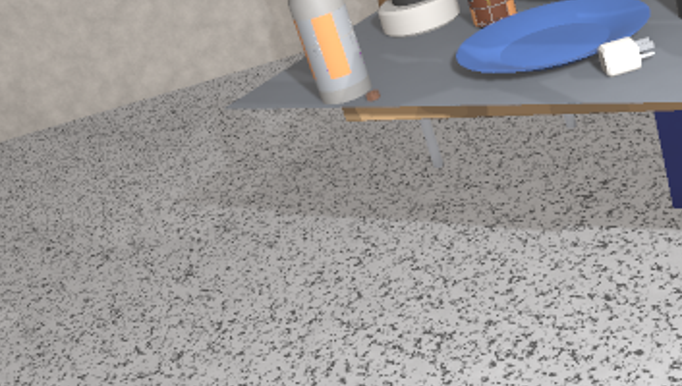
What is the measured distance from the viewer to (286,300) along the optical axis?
2.070 m

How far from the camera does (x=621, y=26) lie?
0.866m

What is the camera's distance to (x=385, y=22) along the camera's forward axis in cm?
110.5

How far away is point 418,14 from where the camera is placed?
107.4cm

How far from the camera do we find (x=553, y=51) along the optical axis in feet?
2.880

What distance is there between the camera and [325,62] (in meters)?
0.933

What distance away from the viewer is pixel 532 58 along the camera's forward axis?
87.7cm

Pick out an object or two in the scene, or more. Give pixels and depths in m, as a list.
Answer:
- bottle [325,29]: 0.917 m
- plate [551,35]: 0.921 m

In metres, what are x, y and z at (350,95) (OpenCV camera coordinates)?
(0.011, -0.104, 0.948)

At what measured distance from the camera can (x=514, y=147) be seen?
2.378 m
